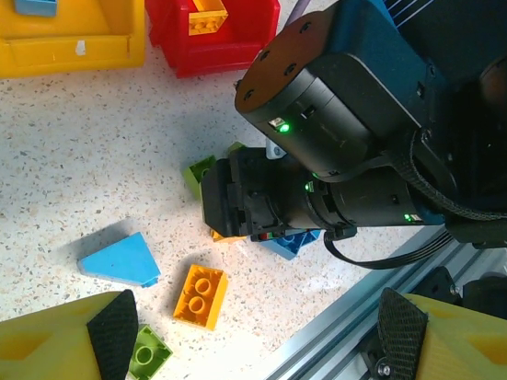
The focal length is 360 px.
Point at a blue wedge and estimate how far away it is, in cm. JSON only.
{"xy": [120, 260], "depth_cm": 27.2}
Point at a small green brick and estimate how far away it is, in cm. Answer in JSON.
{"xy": [148, 355], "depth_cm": 27.3}
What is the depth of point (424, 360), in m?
0.07
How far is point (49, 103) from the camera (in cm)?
30.8
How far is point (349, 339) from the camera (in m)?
0.40
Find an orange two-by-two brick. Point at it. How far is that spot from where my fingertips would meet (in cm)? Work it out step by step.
Where the fingertips would meet: pixel (258, 311), depth ~ 9.3 cm
Orange two-by-two brick: pixel (201, 295), depth ~ 30.8 cm
Ahead = object depth - fingertip depth = 30.8 - 9.3 = 21.5 cm
Right of the fingertips ~ -4.7 cm
Down from the fingertips ~ 6.6 cm
Total distance = sqrt(ahead**2 + right**2 + down**2) = sqrt(21.5**2 + (-4.7)**2 + 6.6**2) = 23.0 cm
